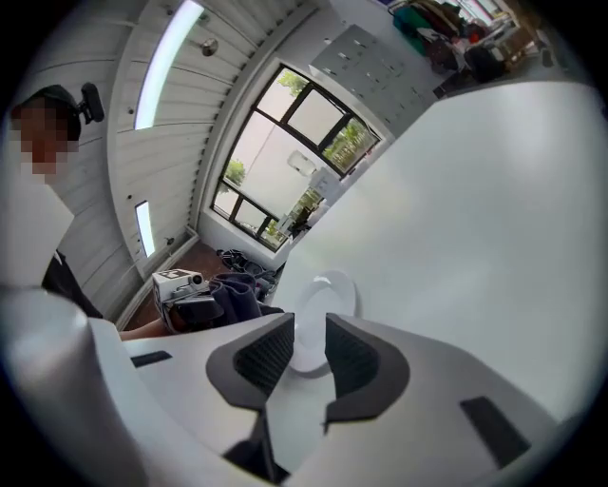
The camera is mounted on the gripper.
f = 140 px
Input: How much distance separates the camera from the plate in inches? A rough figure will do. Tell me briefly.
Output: Seen from the camera, the plate lies at a depth of 10 inches.
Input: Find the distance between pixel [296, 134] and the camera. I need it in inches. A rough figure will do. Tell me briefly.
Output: Pixel [296, 134] has a depth from the camera of 90 inches.
